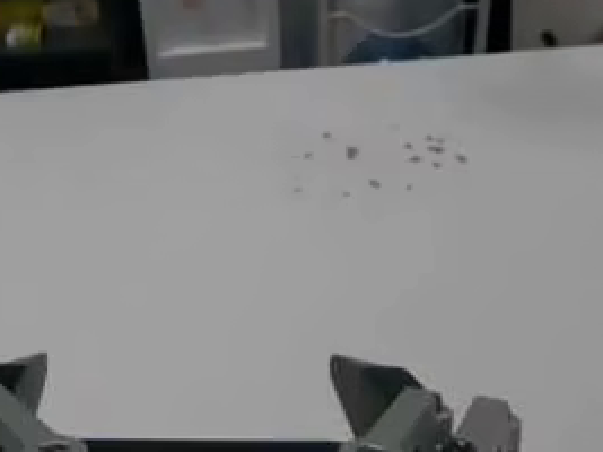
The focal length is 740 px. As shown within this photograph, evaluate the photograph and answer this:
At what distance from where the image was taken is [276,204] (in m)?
0.468

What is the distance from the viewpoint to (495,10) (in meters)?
1.840

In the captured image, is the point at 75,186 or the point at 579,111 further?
the point at 579,111

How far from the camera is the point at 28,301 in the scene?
392mm

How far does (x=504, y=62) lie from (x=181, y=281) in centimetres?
35.8

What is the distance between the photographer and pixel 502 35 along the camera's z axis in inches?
73.95

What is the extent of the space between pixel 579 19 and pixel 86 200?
1.822 meters

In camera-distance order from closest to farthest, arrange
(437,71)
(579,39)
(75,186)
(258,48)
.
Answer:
(75,186) → (437,71) → (258,48) → (579,39)

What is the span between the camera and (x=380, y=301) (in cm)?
39.1

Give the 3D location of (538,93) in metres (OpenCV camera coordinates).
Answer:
(0.169, -0.097, 0.581)

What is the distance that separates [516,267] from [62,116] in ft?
1.207

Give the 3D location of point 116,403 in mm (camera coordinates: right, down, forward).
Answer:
(-85, 81, 332)

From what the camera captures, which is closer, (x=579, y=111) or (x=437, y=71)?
(x=579, y=111)

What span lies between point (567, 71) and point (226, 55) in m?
1.110

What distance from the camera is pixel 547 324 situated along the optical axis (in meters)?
0.376

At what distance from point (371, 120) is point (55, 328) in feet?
0.941

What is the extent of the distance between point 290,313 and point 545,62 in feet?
1.168

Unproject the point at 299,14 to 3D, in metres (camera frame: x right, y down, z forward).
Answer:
(-0.012, -0.552, 1.949)

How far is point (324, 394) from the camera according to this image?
0.340m

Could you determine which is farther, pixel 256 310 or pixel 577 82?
pixel 577 82

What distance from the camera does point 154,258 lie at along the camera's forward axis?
1.386 feet

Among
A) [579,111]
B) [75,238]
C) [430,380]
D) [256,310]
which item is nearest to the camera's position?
[430,380]

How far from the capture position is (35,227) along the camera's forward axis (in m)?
0.452
